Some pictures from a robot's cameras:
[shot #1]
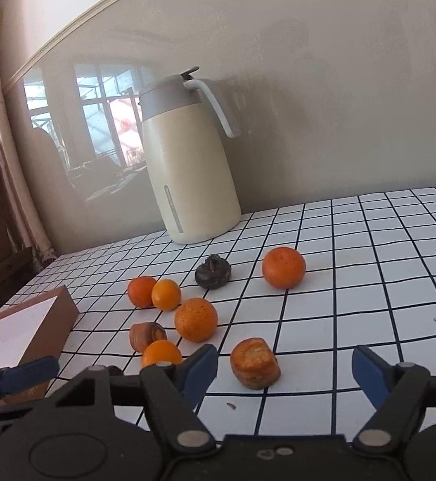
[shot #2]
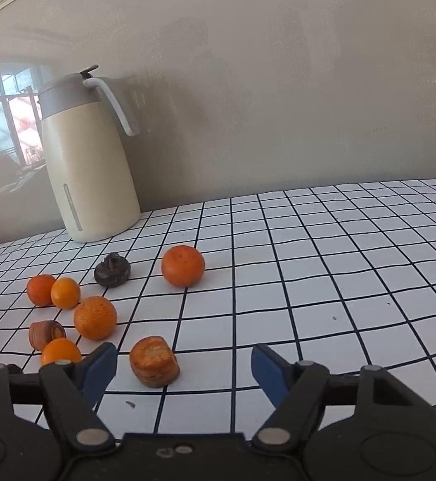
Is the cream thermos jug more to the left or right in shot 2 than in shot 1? left
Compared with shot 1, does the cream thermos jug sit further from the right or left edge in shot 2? right
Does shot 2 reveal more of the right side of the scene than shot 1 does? yes
